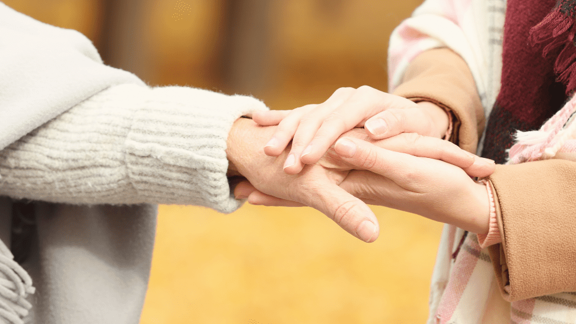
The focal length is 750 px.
From the image, the width of the ribbed sweater cuff near column 184, row 146 is estimated at 0.080 m.
The ribbed sweater cuff near column 184, row 146 sits 0.497 m from the camera.
